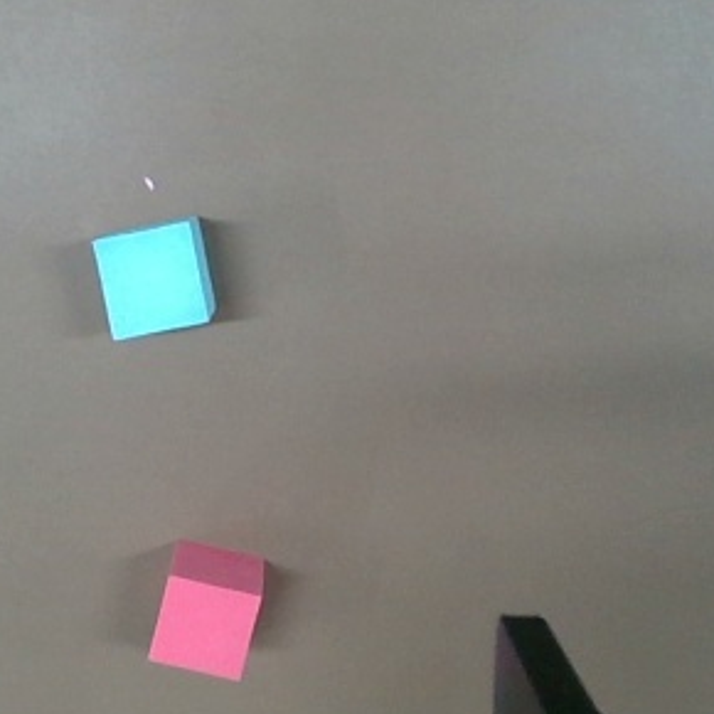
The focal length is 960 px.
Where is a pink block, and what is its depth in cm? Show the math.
Position in the image: (210, 606)
Opposite edges: (194, 671), (224, 549)
Apparent size = √((224 - 194)² + (671 - 549)²) = 126 px
Real size ≈ 7.9 cm
Depth = focal length · real size / apparent size = 960 · 7.9 / 126 = 60.2 cm
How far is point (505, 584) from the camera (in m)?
0.66
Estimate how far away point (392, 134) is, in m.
0.61
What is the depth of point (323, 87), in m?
0.61
